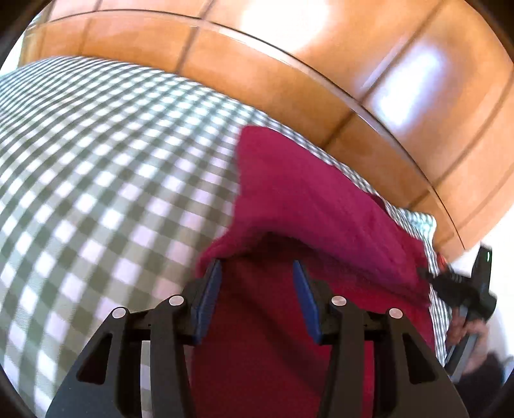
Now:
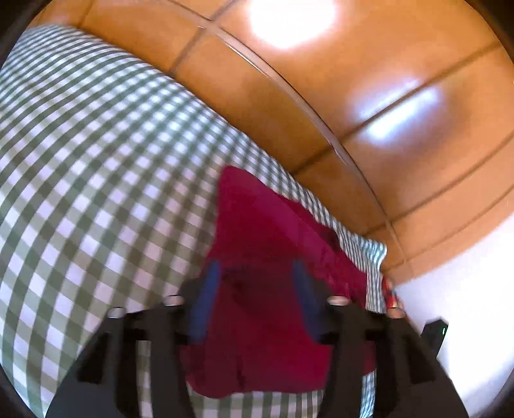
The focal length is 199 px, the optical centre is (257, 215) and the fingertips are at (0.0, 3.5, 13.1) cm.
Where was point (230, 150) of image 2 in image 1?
[247, 122]
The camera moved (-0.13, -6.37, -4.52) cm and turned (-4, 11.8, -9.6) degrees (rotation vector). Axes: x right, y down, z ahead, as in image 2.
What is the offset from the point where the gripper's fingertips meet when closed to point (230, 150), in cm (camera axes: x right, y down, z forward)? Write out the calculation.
Same point in image 1: (247, 122)
Lens distortion: too large to triangulate
Estimated depth ≈ 32.0 cm
Right of the camera ≈ -4.5 cm
Down from the camera ≈ -10.8 cm
Offset = (right, down, depth) − fingertips = (-4.5, -10.8, 32.0) − (0.0, 3.5, 13.1) = (-4.5, -14.3, 18.9) cm
If I closed now, would that point be between the fingertips? no
